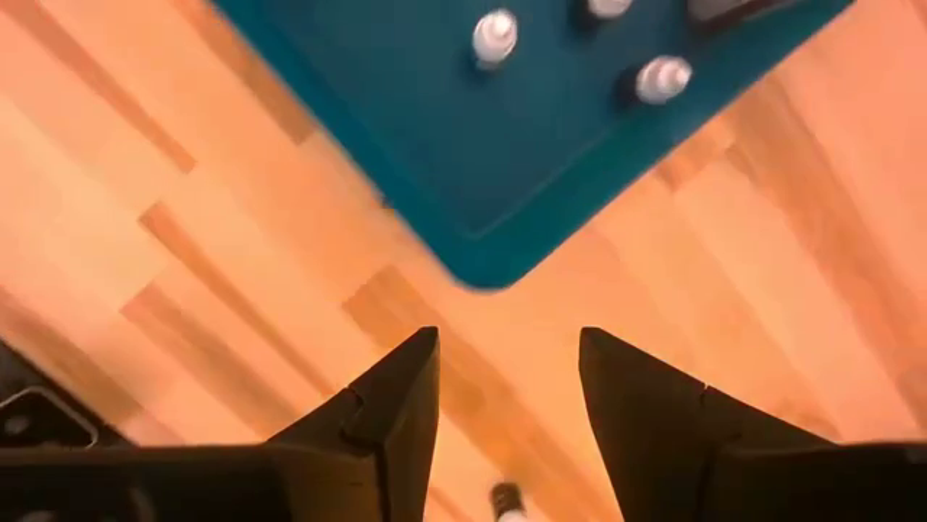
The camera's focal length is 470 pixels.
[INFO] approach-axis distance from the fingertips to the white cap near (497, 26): 11.9 centimeters
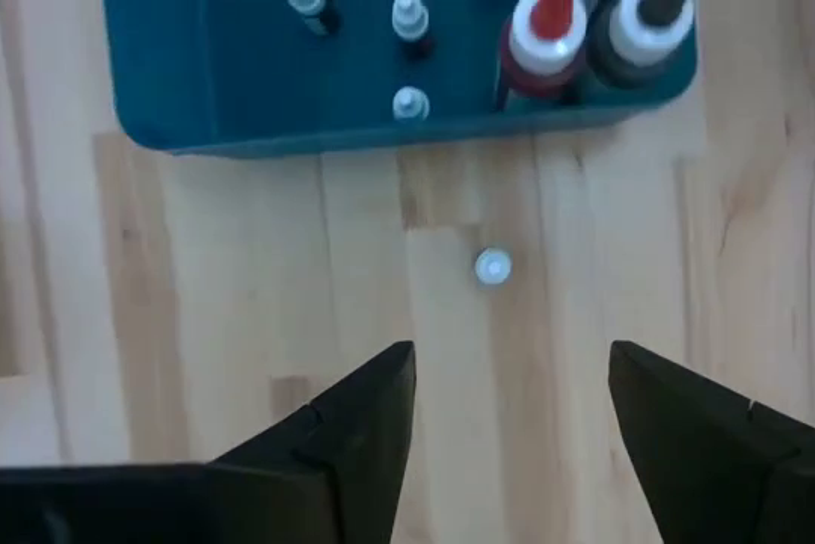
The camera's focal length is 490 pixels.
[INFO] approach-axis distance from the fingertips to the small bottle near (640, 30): 10.3 centimeters
